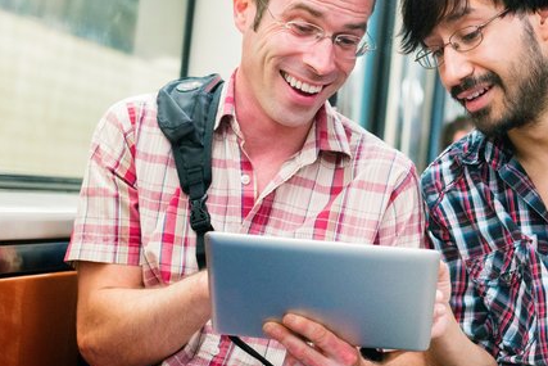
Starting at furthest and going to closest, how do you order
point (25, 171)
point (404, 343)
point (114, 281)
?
point (25, 171)
point (114, 281)
point (404, 343)

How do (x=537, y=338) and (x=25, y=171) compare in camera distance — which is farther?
(x=25, y=171)

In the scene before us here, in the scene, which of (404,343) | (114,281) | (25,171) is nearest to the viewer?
(404,343)

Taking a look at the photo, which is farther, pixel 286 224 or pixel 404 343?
pixel 286 224

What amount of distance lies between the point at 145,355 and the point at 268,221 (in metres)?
0.35

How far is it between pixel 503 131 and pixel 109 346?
2.82 feet

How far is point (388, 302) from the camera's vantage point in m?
1.30

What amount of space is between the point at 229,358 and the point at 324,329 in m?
0.36

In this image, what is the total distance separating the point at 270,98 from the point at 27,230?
0.54 meters

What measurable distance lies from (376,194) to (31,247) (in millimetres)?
697

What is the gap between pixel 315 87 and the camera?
1.80 meters

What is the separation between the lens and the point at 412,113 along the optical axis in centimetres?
477

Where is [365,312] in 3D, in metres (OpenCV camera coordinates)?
(0.14, 0.19, 1.33)

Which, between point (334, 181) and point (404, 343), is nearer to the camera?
point (404, 343)

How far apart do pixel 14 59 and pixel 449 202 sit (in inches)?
41.4

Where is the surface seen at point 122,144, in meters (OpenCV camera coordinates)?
(-0.30, -0.08, 1.74)

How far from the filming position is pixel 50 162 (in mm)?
2216

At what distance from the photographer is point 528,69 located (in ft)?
5.71

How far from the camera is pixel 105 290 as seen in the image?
164cm

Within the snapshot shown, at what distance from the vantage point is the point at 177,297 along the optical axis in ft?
4.96

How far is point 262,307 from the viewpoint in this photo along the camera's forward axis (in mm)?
1345

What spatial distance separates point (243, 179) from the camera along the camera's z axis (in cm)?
178

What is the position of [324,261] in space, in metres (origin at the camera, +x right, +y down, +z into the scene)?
(0.07, 0.11, 1.25)
